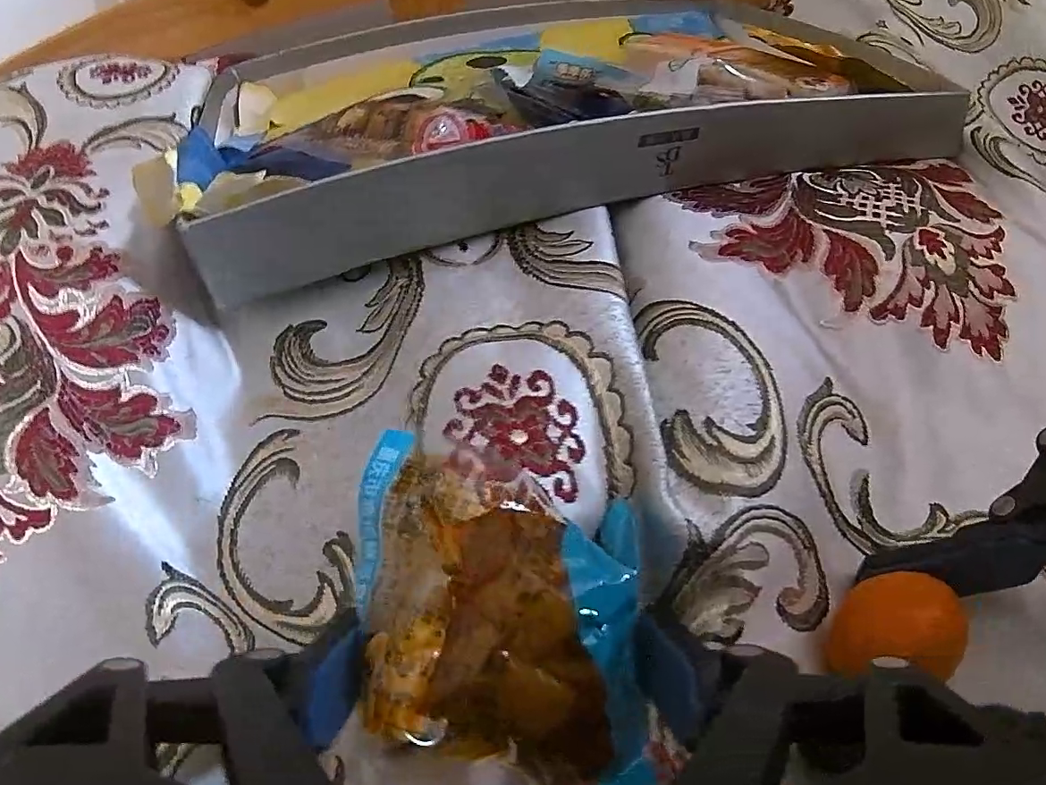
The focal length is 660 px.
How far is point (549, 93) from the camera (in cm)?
24.9
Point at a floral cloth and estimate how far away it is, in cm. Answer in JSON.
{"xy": [44, 470], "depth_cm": 15.6}
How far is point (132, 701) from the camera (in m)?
0.078
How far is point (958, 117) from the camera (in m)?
0.229
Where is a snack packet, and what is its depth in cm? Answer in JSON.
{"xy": [501, 620], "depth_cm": 13.1}
